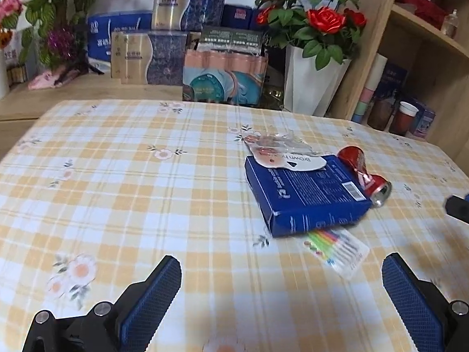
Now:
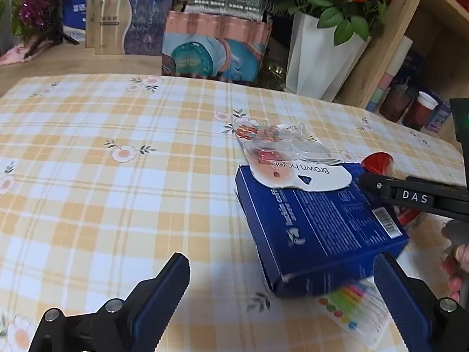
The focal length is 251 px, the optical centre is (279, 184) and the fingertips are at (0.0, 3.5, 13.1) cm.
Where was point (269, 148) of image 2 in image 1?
[267, 146]
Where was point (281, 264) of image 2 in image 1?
[273, 207]
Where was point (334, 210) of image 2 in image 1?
[312, 182]
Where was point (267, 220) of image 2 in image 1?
[264, 185]
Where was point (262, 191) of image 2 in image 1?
[262, 169]
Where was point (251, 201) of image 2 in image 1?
[254, 175]
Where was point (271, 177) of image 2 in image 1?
[268, 162]
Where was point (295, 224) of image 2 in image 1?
[284, 187]
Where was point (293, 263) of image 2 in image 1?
[281, 206]
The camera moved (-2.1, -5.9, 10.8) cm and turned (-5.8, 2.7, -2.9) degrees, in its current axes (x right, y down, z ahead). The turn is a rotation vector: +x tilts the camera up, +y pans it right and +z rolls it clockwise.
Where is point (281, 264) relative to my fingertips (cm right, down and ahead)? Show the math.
Same point in image 1: (273, 207)
Lens distortion: small
Without the rotation = (273, 207) rotated by (5.8, -2.7, 2.9) degrees = (261, 181)
Parallax in y = 181 - 264 = -83 px
Pixels from centre = 181 - 184 = -3 px
Depth = (focal length * move down - pixels from centre * move ahead) / parallax = (251 * (-5.9) - (-3) * 10.8) / (-83) = (-1480.9 - (-32.4)) / (-83) = -1448.5 / (-83) = 17.5 cm
Right of the camera ~ 0.1 cm
Down from the camera ~ 5.8 cm
From the fingertips = (right, down, depth) - fingertips = (0.1, 5.8, 17.5) - (0.0, 3.5, 13.1) = (0.1, 2.3, 4.4) cm
Between the fingers? no
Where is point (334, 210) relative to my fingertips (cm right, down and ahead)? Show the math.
Same point in image 1: (312, 182)
Lens distortion: small
Without the rotation = (312, 182) rotated by (5.8, -2.7, 2.9) degrees = (301, 158)
Parallax in y = 158 - 210 = -52 px
Pixels from centre = 158 - 184 = -26 px
Depth = (focal length * move down - pixels from centre * move ahead) / parallax = (251 * (-5.9) - (-26) * 10.8) / (-52) = (-1480.9 - (-280.8)) / (-52) = -1200.1 / (-52) = 23.1 cm
Right of the camera = (x - centre x) * depth / focal length = (334 - 279) * 23.1 / 251 = 5.1 cm
Down from the camera = (y - centre y) * depth / focal length = (210 - 184) * 23.1 / 251 = 2.4 cm
From the fingertips = (right, down, depth) - fingertips = (5.1, 2.4, 23.1) - (0.0, 3.5, 13.1) = (5.1, -1.1, 10.0) cm
Between the fingers? no
